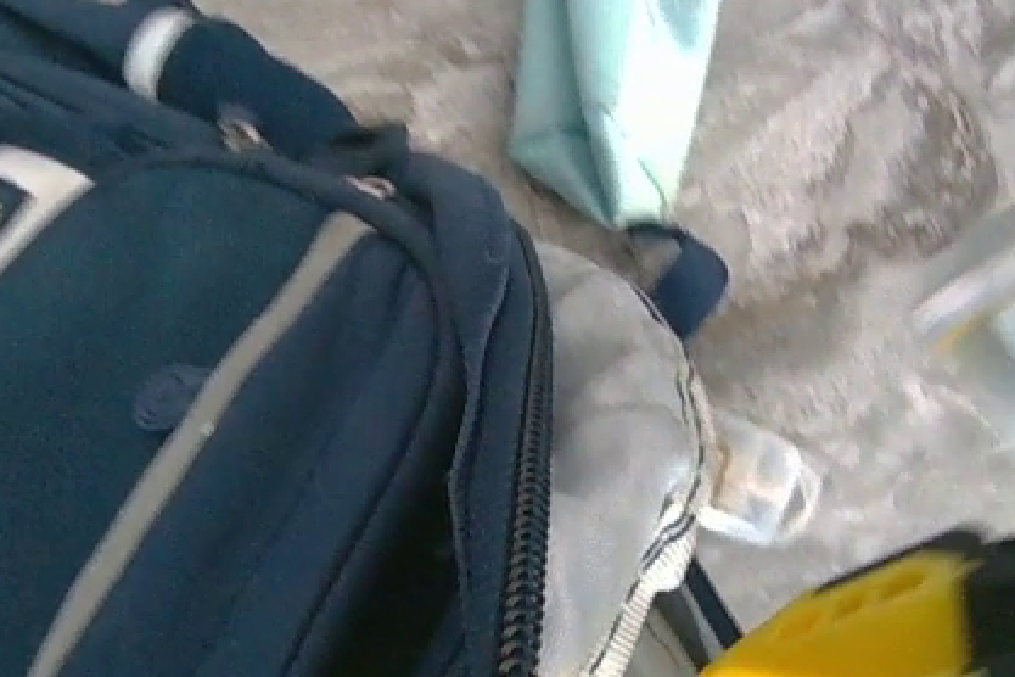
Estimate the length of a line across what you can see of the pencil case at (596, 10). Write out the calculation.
True size ≈ 8.4 cm
Edges: (524, 0), (717, 27)
Apparent size = √((717 - 524)² + (27 - 0)²) = 195 px
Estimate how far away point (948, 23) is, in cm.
48.4
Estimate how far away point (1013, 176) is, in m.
0.445
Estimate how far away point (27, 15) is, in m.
0.330
